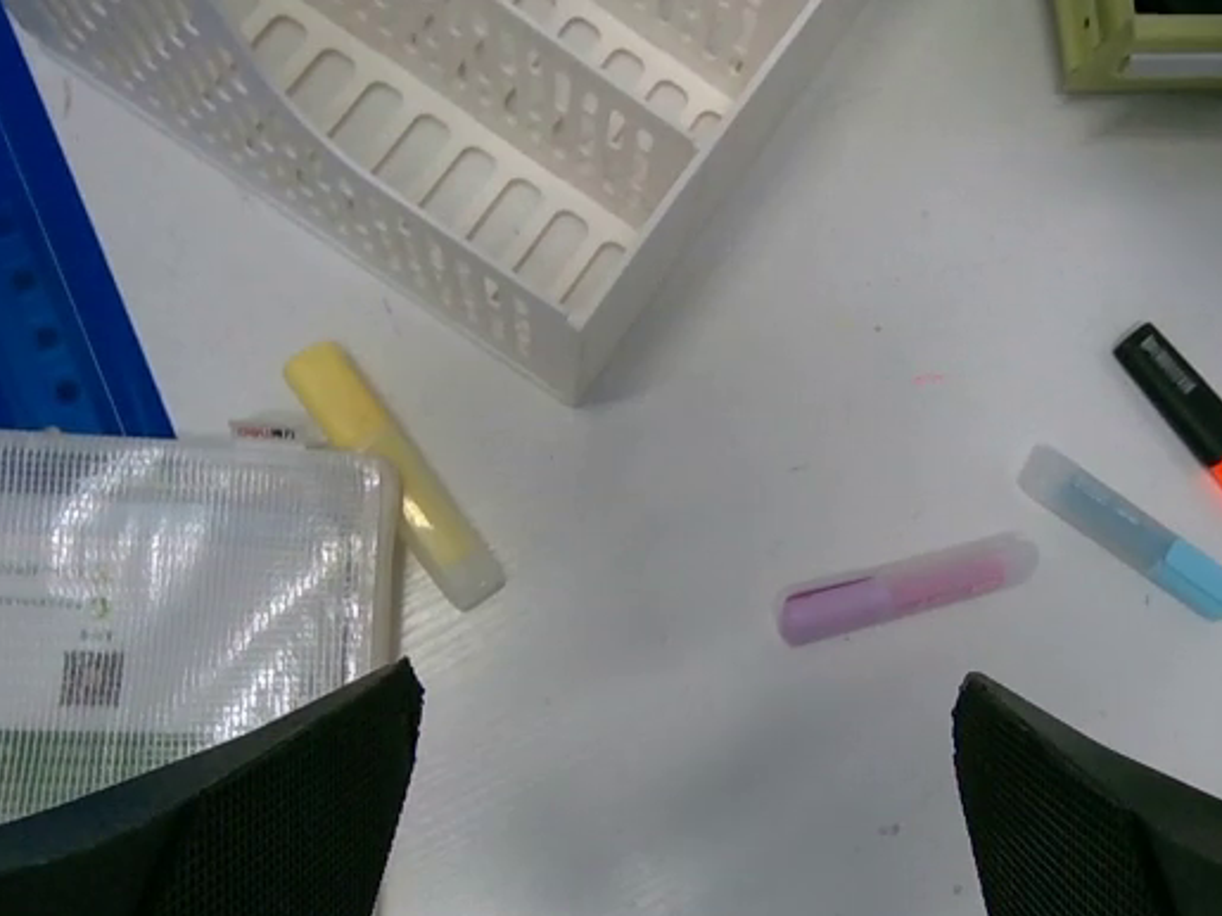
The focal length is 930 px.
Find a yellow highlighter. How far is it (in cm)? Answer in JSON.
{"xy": [323, 373], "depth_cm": 35.9}
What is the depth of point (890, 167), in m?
0.435
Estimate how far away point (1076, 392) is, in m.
0.438
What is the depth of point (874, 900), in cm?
39.1
